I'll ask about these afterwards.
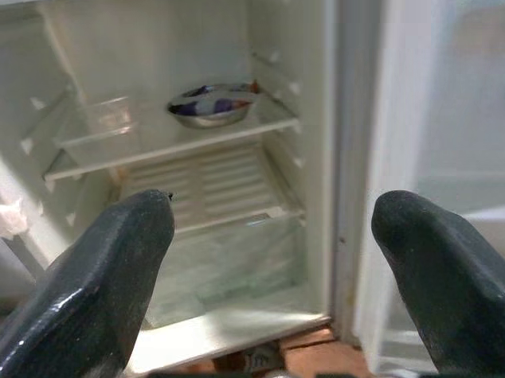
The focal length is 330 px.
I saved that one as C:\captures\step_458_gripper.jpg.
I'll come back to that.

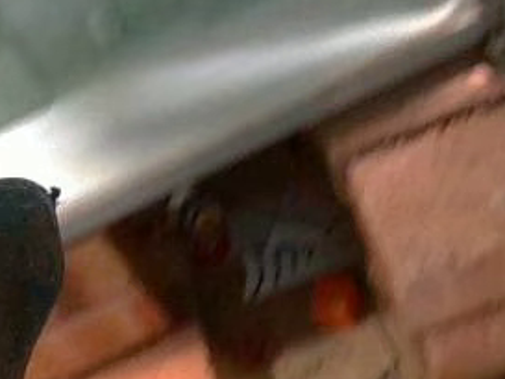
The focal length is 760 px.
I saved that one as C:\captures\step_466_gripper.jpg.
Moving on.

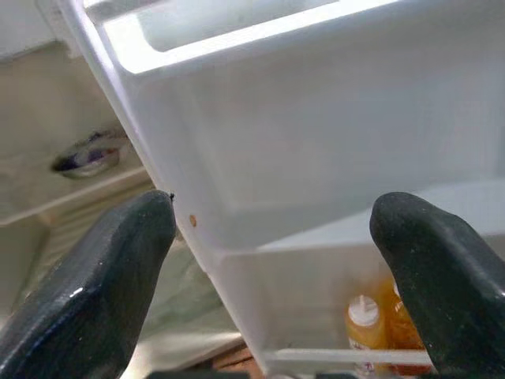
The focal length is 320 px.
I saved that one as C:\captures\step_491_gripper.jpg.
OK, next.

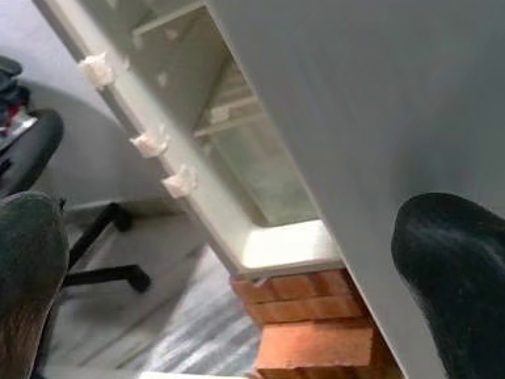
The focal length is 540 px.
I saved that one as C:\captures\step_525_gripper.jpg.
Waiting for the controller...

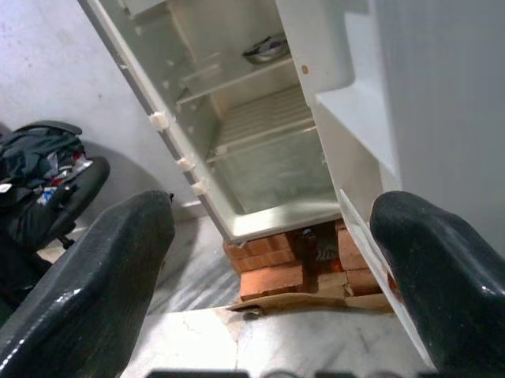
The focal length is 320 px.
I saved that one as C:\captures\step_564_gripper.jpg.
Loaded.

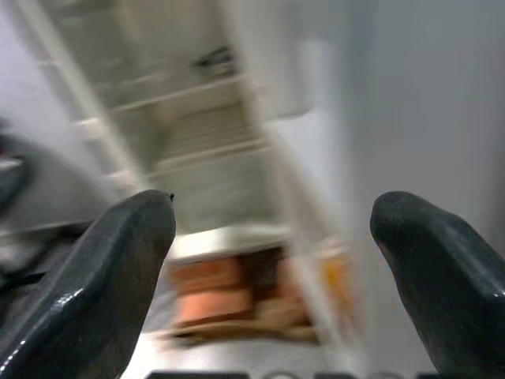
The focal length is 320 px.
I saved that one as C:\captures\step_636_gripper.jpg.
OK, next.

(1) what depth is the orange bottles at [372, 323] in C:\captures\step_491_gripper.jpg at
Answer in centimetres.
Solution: 46.6
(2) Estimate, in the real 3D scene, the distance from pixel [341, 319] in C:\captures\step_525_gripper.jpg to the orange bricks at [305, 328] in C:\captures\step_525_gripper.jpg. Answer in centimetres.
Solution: 6.9
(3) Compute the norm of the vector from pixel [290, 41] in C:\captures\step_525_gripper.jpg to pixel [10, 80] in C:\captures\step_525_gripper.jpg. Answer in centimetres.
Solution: 122.7
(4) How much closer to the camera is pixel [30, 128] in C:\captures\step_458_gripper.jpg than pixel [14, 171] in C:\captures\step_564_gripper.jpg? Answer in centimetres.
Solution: 57.2
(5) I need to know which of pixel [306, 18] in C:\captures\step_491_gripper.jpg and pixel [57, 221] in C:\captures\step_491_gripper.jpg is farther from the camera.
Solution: pixel [57, 221] in C:\captures\step_491_gripper.jpg
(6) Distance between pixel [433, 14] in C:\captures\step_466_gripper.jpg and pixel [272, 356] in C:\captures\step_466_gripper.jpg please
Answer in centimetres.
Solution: 31.1
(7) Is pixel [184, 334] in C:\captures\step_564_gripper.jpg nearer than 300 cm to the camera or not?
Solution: yes
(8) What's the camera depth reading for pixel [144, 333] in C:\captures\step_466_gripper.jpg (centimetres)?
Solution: 56.8
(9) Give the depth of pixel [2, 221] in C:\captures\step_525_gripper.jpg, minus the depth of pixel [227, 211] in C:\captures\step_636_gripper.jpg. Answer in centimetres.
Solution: -83.8
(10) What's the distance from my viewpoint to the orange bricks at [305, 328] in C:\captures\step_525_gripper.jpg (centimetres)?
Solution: 98.2
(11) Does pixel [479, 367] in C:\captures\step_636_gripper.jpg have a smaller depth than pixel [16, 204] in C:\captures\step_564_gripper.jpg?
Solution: yes
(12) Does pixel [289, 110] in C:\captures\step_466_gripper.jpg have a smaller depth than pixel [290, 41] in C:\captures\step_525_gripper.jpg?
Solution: no
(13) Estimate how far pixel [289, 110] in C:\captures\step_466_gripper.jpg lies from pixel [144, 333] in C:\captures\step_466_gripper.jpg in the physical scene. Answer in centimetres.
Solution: 22.6
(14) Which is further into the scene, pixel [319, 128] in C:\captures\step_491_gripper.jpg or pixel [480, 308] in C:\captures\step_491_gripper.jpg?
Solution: pixel [319, 128] in C:\captures\step_491_gripper.jpg
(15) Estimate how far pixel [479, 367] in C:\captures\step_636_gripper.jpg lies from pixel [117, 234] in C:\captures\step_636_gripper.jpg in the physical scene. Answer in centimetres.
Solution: 7.6
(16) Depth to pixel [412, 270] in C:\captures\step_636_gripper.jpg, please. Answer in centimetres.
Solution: 8.2
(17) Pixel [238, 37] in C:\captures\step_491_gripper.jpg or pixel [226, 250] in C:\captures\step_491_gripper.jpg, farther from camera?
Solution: pixel [226, 250] in C:\captures\step_491_gripper.jpg
